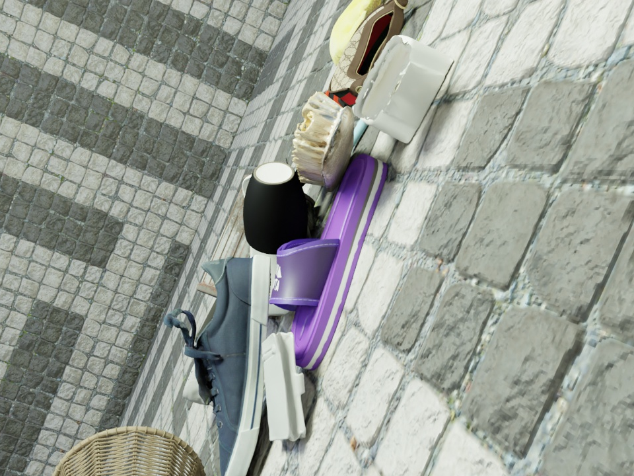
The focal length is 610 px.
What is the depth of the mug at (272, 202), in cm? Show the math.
Edge pixels: (273, 161), (273, 254)
Physical size across the line of sight ≈ 12.1 cm
Size in pixels = 254 - 161 = 93 px
Depth = focal length * physical size / size in pixels = 610 * 12.1 / 93 = 79.4 cm
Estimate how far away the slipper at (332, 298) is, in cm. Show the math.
Edge pixels: (370, 155), (296, 363)
Physical size across the line of sight ≈ 26.5 cm
Size in pixels = sqrt((370 - 296)^2 + (363 - 155)^2) = 221 px
Depth = focal length * physical size / size in pixels = 610 * 26.5 / 221 = 73.1 cm
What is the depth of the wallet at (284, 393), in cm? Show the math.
Edge pixels: (280, 332), (288, 440)
Physical size across the line of sight ≈ 12.1 cm
Size in pixels = sqrt((288 - 280)^2 + (440 - 332)^2) = 108 px
Depth = focal length * physical size / size in pixels = 610 * 12.1 / 108 = 68.3 cm
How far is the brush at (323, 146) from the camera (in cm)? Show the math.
Edge pixels: (326, 94), (303, 182)
Physical size across the line of sight ≈ 11.5 cm
Size in pixels = sqrt((326 - 303)^2 + (182 - 94)^2) = 91 px
Depth = focal length * physical size / size in pixels = 610 * 11.5 / 91 = 77.1 cm
